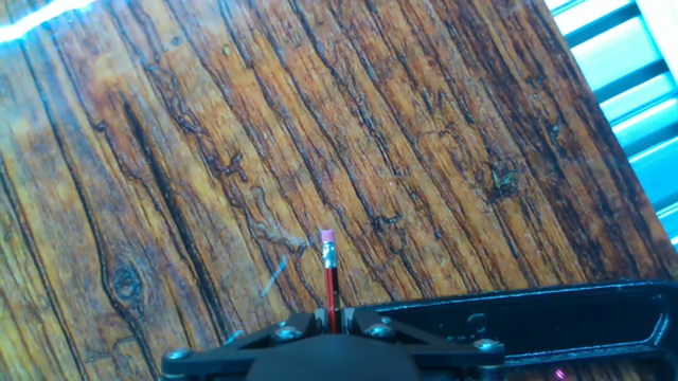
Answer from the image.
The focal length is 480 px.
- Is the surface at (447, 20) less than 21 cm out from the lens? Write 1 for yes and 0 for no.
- 0
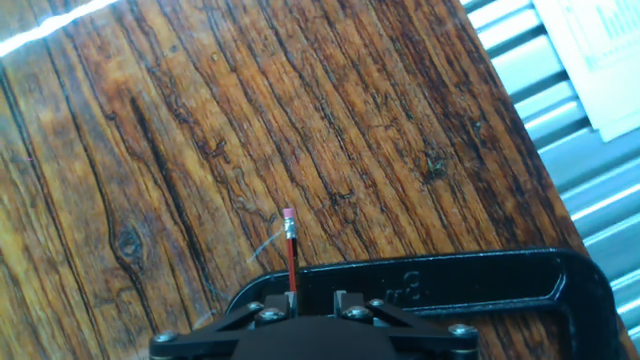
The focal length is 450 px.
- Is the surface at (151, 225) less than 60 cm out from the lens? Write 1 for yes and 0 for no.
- 1
